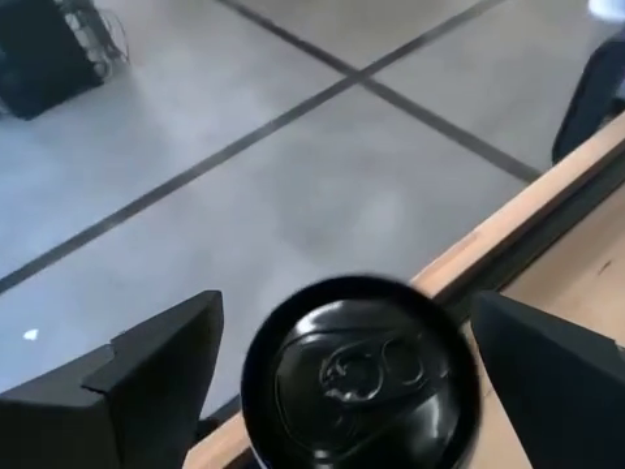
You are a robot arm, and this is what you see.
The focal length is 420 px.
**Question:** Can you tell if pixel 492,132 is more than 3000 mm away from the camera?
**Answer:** no

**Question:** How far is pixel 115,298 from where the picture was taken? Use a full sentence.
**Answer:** In this image, the depth of pixel 115,298 is roughly 139.3 cm.

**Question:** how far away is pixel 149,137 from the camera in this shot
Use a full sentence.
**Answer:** The depth of pixel 149,137 is 194.2 cm.

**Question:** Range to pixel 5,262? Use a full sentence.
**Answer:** Pixel 5,262 is at a depth of 156.3 cm.

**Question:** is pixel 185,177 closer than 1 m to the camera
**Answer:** no

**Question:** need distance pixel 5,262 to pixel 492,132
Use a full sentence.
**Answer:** The Euclidean distance from pixel 5,262 to pixel 492,132 measures 190.5 cm.

